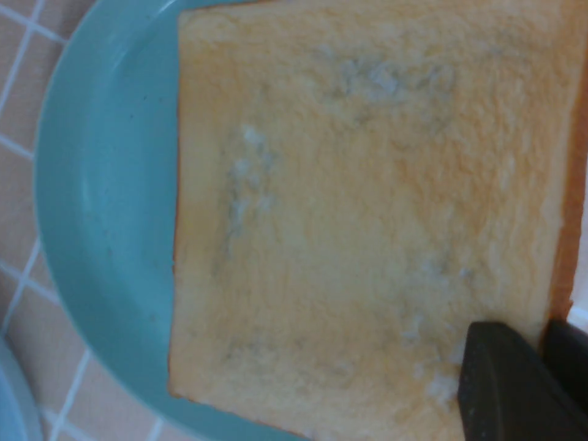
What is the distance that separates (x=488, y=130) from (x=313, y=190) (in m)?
0.046

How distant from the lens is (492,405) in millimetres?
91

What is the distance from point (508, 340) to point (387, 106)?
6.2 centimetres

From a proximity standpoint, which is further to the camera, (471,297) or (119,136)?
(119,136)

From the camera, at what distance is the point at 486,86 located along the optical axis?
0.121 metres

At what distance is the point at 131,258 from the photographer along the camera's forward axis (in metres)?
0.224

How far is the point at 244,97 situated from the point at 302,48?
0.069 feet

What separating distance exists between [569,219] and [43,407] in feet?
0.735

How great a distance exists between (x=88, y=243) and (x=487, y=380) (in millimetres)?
172

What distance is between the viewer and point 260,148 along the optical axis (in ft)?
0.502

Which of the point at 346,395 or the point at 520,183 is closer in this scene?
the point at 520,183

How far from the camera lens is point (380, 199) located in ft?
0.445

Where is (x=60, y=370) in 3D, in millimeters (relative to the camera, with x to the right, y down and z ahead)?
(-99, 64, 239)

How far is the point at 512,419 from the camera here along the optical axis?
0.256ft

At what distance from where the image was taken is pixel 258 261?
0.508ft

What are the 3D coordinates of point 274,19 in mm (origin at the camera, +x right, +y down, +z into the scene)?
(-5, -55, 152)

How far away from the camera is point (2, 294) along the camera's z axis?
0.799ft

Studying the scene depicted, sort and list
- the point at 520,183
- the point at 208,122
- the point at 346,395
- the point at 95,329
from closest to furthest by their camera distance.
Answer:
the point at 520,183
the point at 346,395
the point at 208,122
the point at 95,329

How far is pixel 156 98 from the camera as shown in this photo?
0.217 meters

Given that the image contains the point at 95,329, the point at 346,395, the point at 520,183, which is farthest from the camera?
the point at 95,329

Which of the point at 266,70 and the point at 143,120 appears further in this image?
the point at 143,120

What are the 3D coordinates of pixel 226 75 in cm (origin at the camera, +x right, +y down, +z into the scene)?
(-1.9, -4.1, 15.8)

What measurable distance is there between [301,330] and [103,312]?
0.105 meters
